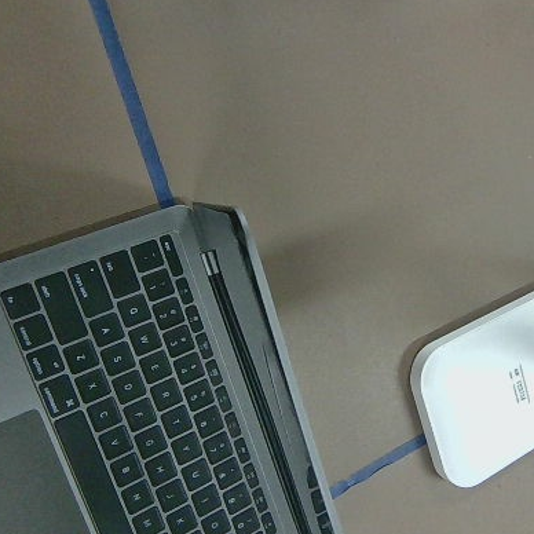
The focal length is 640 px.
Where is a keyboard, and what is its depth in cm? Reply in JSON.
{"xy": [109, 329], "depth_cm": 38.9}
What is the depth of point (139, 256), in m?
0.395
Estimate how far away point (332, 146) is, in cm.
46.0
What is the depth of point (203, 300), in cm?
41.3
